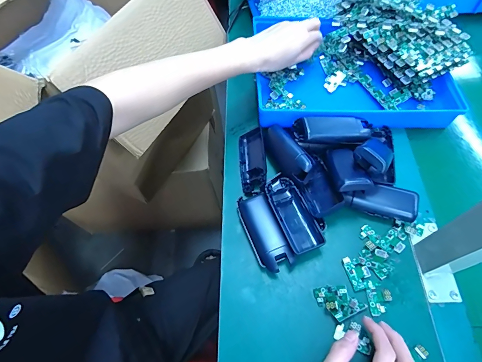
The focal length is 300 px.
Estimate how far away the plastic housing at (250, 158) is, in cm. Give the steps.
Opposite edges: (250, 130), (256, 194)
Actual size: about 9.8 cm
Size in the image = sqrt((256 - 250)^2 + (194 - 130)^2) = 64 px
Depth = focal length * actual size / size in the image = 300 * 9.8 / 64 = 45.9 cm
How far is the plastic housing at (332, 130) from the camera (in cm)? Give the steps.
Opposite edges: (292, 129), (371, 129)
Actual size: about 11.8 cm
Size in the image = 371 - 292 = 79 px
Depth = focal length * actual size / size in the image = 300 * 11.8 / 79 = 44.8 cm
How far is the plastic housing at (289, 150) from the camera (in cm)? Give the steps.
Opposite edges: (266, 132), (307, 175)
Actual size: about 8.6 cm
Size in the image = sqrt((307 - 266)^2 + (175 - 132)^2) = 59 px
Depth = focal length * actual size / size in the image = 300 * 8.6 / 59 = 43.7 cm
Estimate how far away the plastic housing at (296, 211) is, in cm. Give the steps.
Opposite edges: (275, 177), (312, 250)
Actual size: about 11.0 cm
Size in the image = sqrt((312 - 275)^2 + (250 - 177)^2) = 82 px
Depth = focal length * actual size / size in the image = 300 * 11.0 / 82 = 40.2 cm
